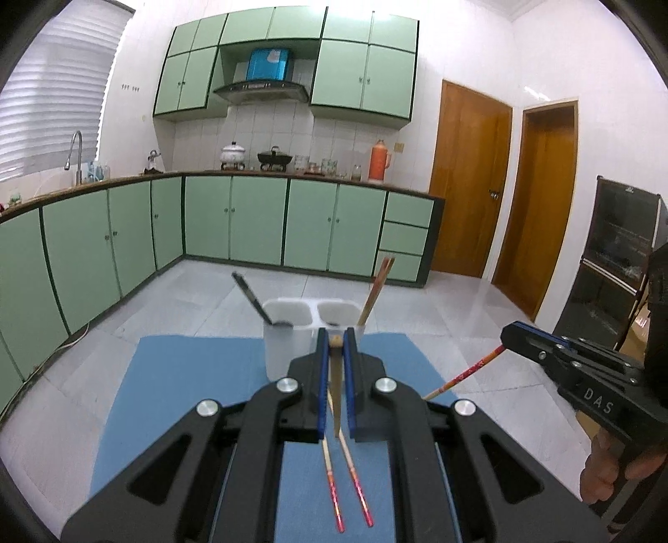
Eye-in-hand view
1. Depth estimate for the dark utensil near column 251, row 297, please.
294 millimeters
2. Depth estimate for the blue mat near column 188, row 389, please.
330 millimeters
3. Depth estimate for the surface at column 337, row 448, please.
288 millimeters
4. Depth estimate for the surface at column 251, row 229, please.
1959 millimeters
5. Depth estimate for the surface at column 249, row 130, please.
2120 millimeters
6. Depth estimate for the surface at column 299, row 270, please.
2089 millimeters
